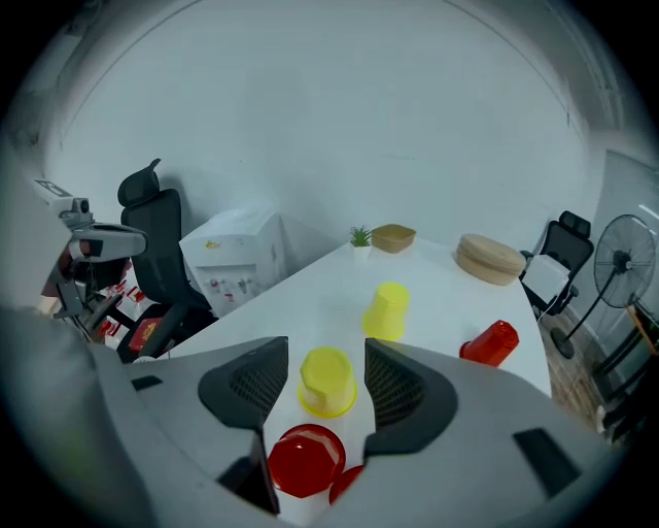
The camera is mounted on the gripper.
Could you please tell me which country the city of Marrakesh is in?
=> Morocco
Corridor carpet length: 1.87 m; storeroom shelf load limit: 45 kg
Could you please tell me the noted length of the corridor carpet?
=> 1.87 m
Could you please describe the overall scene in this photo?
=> A gripper reaches over a white table in a room with plain pale walls, with red and yellow cups on and near the tabletop. A small potted plant and a couple of tan or brown containers sit further back. Black office chairs, a white cabinet-like unit and a standing fan can be seen around the table.
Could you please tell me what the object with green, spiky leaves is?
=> A small potted plant
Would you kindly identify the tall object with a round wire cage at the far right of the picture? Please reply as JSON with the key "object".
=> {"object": "standing fan"}
What's the distance from my viewpoint to the table at pixel [319, 299]? A rough figure will do.
=> 312 mm
